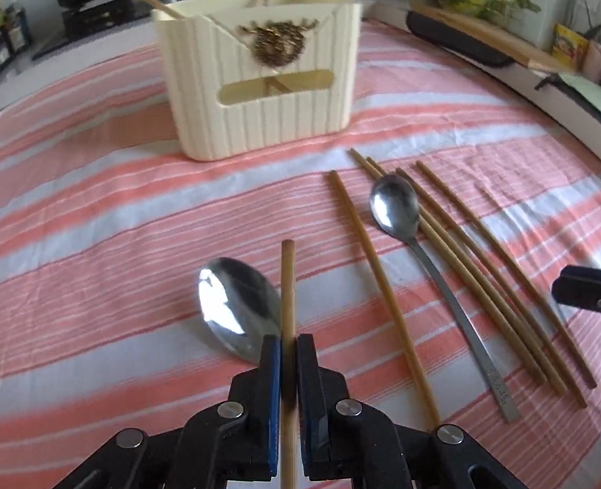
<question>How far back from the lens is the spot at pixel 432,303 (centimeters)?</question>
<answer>About 18.4 centimeters</answer>
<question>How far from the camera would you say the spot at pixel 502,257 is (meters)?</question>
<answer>About 0.209 meters</answer>
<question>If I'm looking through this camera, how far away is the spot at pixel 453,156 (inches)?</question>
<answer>About 11.2 inches</answer>
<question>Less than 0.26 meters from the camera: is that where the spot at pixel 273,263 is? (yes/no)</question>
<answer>Yes</answer>
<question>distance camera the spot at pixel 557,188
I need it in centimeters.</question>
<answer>About 27.2 centimeters</answer>
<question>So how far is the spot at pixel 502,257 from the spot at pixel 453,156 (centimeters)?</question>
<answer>About 12.0 centimeters</answer>
